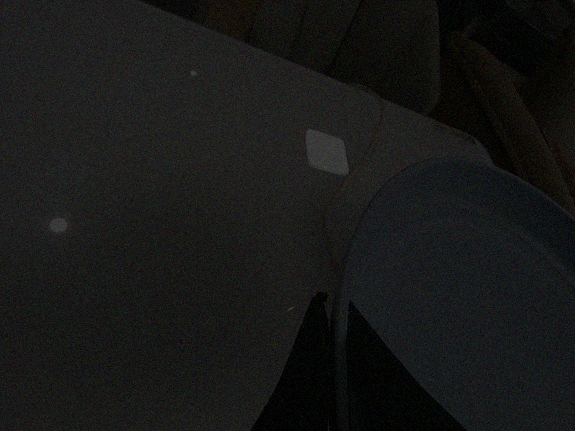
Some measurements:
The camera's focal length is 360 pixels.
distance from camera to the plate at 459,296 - 14.5 cm
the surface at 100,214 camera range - 35.0 cm
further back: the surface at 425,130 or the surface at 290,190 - the surface at 425,130
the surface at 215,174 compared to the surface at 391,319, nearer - the surface at 391,319
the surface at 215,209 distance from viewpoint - 41.4 cm
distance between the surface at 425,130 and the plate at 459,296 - 68.6 cm
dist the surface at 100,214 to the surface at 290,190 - 23.4 cm
